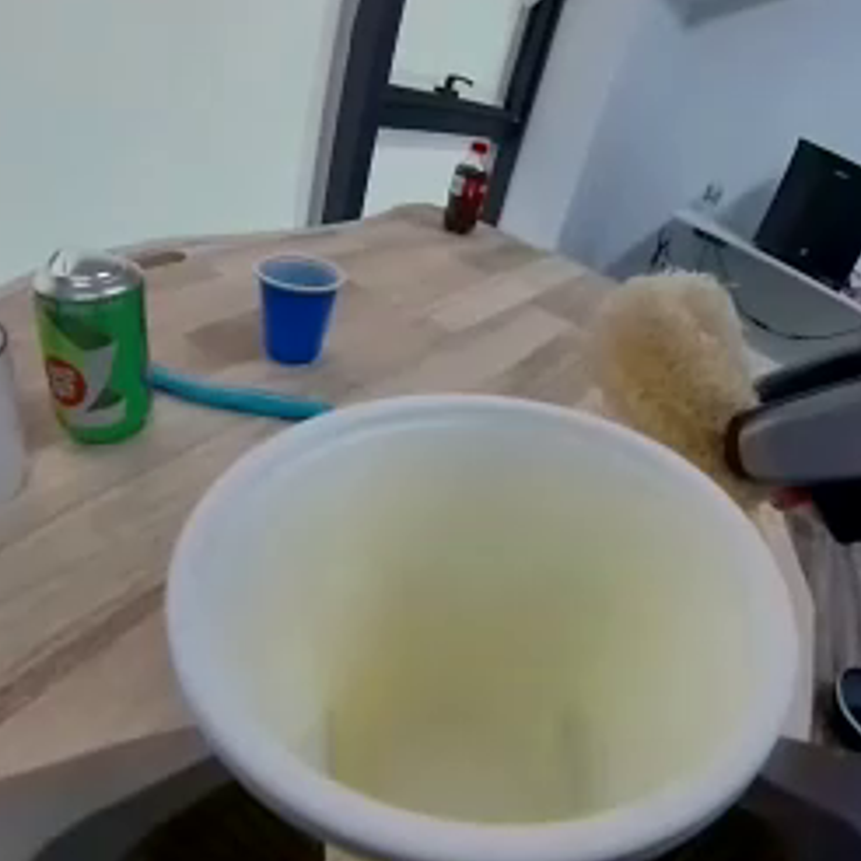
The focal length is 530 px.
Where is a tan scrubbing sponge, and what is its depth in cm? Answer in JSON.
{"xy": [670, 341], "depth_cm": 16.2}
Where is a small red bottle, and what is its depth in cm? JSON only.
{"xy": [467, 194], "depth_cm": 86.5}
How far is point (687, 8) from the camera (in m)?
2.00
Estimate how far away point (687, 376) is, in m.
0.16
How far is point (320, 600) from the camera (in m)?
0.08
